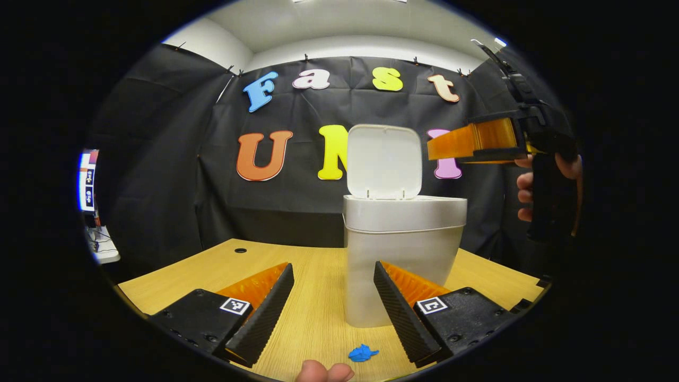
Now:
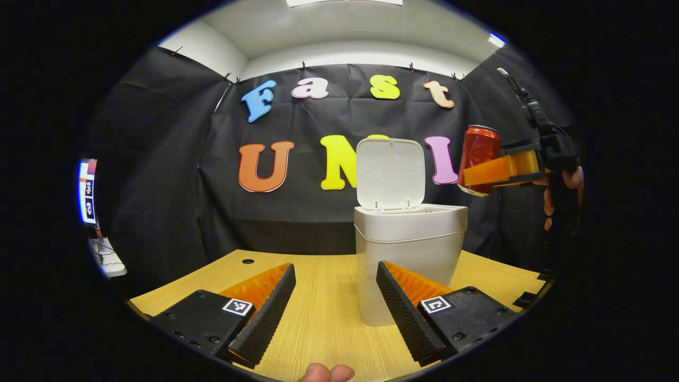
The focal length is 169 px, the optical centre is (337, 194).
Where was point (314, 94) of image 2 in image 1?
[315, 85]
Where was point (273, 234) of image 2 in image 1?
[268, 224]
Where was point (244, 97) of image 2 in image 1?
[246, 88]
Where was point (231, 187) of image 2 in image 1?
[228, 175]
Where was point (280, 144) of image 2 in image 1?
[279, 133]
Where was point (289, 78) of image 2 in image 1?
[291, 70]
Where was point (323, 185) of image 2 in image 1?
[320, 175]
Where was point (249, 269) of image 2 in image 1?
[241, 259]
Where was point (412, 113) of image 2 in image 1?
[415, 106]
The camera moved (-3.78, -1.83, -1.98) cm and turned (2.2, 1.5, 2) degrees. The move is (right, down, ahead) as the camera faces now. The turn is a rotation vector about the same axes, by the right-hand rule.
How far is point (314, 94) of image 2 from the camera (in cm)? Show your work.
In image 1: (315, 85)
Lens distortion: too large to triangulate
Depth by eye ~ 83.9 cm
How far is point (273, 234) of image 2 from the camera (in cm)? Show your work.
In image 1: (268, 224)
Lens distortion: too large to triangulate
Depth by eye ~ 77.1 cm
